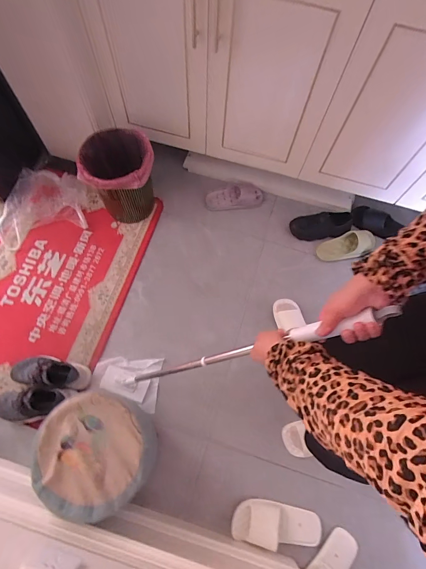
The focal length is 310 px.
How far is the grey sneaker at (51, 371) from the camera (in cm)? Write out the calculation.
Opposite edges: (11, 368), (91, 377)
Actual span across the view ≈ 26.9 cm
Span in pixels = √((91 − 11)² + (377 − 368)²) = 81 px
Distance = focal length × actual span ÷ span in pixels = 310 × 26.9 ÷ 81 = 103.0 cm
